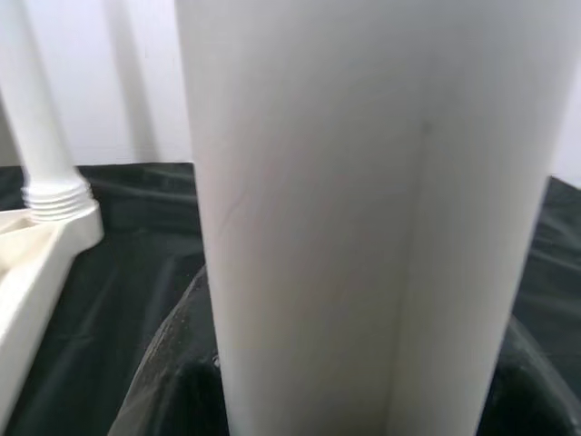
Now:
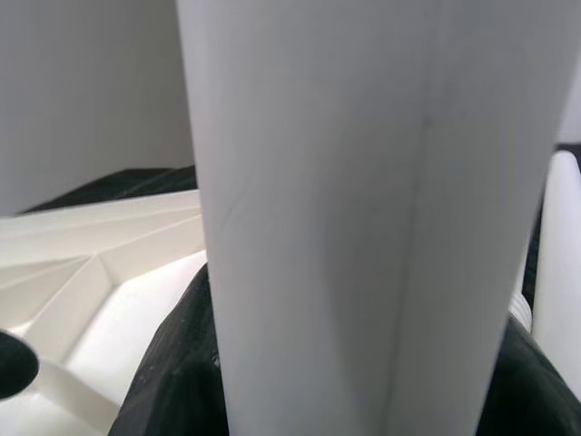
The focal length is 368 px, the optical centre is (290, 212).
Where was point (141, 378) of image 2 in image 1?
on the gripper
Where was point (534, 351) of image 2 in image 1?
on the gripper
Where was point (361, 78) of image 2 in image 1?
out of view
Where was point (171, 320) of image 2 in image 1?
on the gripper
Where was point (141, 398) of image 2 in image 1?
on the gripper
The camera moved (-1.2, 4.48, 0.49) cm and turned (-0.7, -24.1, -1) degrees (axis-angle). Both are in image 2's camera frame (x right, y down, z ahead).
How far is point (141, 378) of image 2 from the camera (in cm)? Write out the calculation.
Match in image 1: it moves with the camera, so can't triangulate
Depth ≈ 5.9 cm
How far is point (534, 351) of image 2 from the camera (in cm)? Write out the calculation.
Match in image 1: it moves with the camera, so can't triangulate
Depth ≈ 6.5 cm
